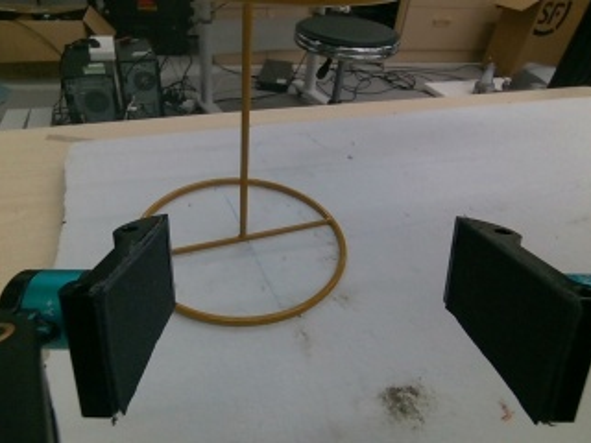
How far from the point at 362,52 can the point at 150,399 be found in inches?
44.59

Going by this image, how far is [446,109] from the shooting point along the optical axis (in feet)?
1.864

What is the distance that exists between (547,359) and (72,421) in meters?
0.209

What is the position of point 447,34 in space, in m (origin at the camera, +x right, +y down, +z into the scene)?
(1.085, -1.341, 2.921)

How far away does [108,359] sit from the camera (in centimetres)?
6.7

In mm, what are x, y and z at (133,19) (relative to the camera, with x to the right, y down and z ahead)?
(-1050, -1314, 2531)

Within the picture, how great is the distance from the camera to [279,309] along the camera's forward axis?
0.859ft

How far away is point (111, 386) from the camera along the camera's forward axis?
0.068m

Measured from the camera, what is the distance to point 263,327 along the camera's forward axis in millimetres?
249

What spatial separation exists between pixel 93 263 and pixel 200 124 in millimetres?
262

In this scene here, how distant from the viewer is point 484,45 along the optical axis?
3.037 meters

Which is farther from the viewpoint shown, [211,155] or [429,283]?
[211,155]

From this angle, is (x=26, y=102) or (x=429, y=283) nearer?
(x=429, y=283)

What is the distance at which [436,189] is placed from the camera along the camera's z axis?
40.1cm

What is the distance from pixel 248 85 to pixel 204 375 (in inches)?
6.63

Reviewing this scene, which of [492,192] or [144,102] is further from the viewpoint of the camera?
[144,102]

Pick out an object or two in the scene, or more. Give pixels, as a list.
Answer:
- wire stand [244, 237]

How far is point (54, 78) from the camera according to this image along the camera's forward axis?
2220 millimetres
